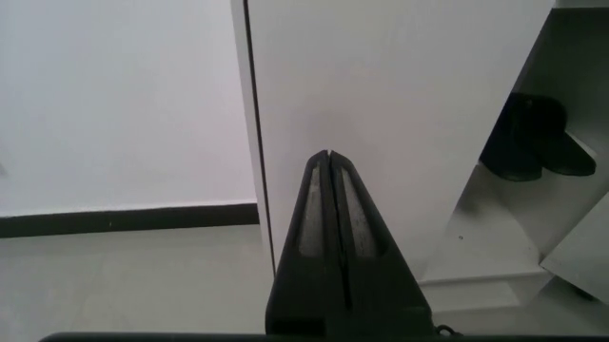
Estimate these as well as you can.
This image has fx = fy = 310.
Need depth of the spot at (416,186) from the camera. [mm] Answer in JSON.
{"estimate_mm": 374}
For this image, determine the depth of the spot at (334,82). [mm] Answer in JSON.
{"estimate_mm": 272}
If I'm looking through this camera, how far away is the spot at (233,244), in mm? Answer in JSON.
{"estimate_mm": 758}
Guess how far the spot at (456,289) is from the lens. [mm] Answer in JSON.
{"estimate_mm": 654}
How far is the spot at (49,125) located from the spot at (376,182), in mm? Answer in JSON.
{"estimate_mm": 624}
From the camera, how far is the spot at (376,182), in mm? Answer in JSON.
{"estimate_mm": 362}
